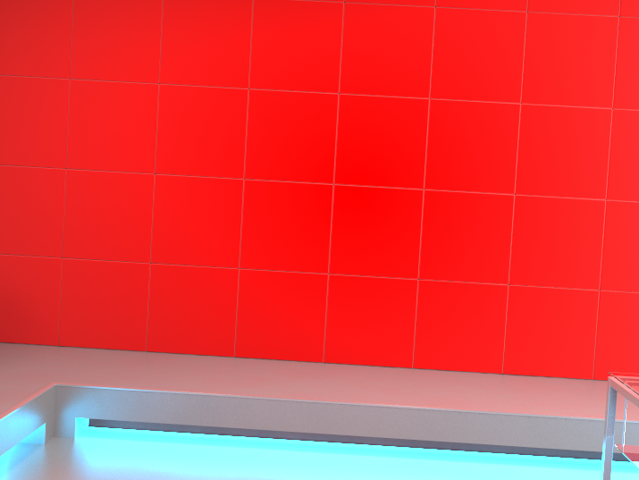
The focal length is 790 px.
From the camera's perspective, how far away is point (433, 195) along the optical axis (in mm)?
4361

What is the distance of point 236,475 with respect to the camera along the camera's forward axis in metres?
3.36

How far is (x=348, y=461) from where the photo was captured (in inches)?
142

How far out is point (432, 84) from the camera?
14.2 ft

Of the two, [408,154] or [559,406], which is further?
[408,154]

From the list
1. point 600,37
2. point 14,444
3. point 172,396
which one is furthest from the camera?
point 600,37

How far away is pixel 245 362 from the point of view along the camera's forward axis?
4360 millimetres

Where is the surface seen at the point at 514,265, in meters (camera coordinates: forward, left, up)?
(4.36, -1.08, -0.14)

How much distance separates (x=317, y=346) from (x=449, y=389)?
817 millimetres

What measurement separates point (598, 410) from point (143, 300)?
246 cm

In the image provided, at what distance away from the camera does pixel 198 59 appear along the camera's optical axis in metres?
4.37

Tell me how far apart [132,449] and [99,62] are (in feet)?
6.94

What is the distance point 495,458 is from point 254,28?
257cm

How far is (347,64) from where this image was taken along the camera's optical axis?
4.34m

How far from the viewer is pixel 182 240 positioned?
14.6 feet

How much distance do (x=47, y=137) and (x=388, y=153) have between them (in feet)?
6.23

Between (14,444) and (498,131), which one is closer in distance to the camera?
(14,444)

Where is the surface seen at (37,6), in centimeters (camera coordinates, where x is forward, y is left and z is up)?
(440, 156, 129)

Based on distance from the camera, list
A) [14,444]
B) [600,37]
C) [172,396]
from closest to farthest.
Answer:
[14,444], [172,396], [600,37]

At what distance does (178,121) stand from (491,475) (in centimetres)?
246

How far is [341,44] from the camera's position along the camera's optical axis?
4340 millimetres

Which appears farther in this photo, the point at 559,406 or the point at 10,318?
the point at 10,318

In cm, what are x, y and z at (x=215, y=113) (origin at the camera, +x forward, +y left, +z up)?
(439, 57, 70)
